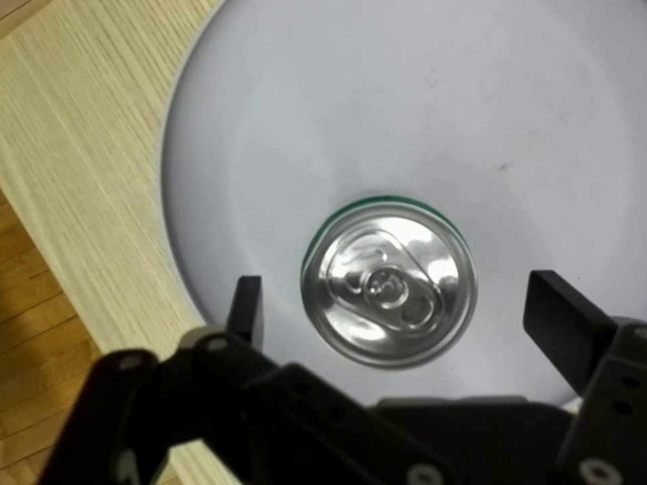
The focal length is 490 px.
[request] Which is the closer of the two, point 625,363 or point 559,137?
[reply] point 625,363
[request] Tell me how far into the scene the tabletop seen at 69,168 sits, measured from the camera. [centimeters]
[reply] 27.7
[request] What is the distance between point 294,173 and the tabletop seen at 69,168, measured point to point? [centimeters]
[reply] 13.1
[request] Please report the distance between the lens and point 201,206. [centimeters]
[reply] 26.7
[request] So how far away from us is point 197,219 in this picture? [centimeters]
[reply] 26.7
